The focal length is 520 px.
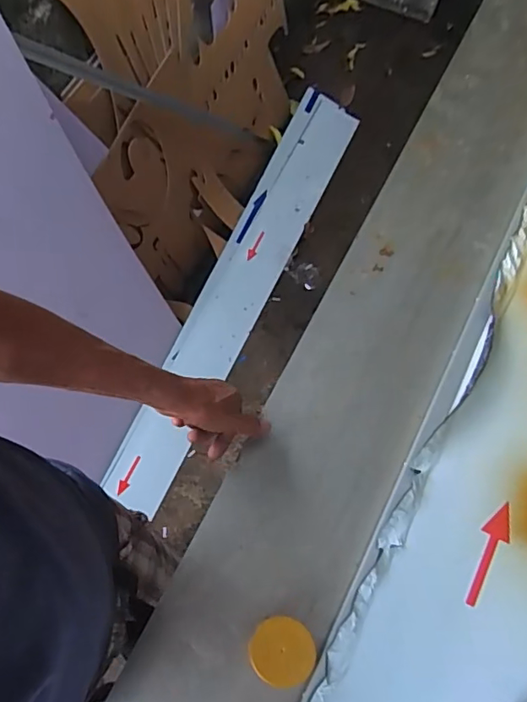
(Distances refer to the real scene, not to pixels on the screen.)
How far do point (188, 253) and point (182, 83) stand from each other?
1.398ft

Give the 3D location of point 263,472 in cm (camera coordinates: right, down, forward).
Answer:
(-0.4, 15.3, 61.5)

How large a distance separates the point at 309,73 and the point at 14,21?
1.354m

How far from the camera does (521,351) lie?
662mm

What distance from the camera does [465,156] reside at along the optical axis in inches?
33.44

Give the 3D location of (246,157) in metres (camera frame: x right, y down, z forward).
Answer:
(-0.071, -0.582, 1.754)

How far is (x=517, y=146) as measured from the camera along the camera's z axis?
2.764 feet

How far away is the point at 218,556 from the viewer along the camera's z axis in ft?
1.834

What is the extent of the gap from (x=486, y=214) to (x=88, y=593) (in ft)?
2.297

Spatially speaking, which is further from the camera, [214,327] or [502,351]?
[214,327]

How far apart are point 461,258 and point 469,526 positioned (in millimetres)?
361

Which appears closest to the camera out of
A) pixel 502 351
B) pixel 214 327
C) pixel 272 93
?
pixel 502 351

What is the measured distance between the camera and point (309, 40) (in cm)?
212.3

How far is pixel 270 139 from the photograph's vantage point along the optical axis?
6.236 feet

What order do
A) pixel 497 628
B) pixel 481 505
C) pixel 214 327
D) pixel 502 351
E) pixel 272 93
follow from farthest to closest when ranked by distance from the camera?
pixel 272 93, pixel 214 327, pixel 502 351, pixel 481 505, pixel 497 628

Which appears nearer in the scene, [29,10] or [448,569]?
[448,569]

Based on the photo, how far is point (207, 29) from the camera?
1.527 metres

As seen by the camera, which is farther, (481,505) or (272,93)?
(272,93)

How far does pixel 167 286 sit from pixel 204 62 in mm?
603

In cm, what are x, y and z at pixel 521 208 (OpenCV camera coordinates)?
(33.6, -17.6, 77.2)

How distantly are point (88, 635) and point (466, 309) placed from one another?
57.4cm

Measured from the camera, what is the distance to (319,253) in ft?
5.608

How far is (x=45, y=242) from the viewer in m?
1.020
